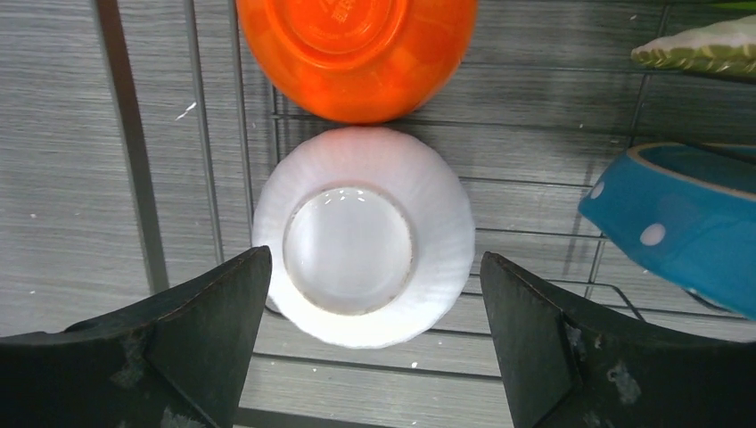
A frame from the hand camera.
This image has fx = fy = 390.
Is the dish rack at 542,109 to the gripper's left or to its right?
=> The side of the gripper that the dish rack at 542,109 is on is the right.
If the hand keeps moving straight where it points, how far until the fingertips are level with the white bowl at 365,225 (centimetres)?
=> Counting only the direction the gripper points, the white bowl at 365,225 is ahead of the jaw tips by 1.4cm.
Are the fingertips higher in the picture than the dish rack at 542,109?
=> No.
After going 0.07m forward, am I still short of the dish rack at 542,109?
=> yes
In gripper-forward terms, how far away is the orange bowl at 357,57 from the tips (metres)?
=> Depth-wise, along the approach, the orange bowl at 357,57 lies in front of the fingers by 0.056m.
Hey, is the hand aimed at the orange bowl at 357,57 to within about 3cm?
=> no
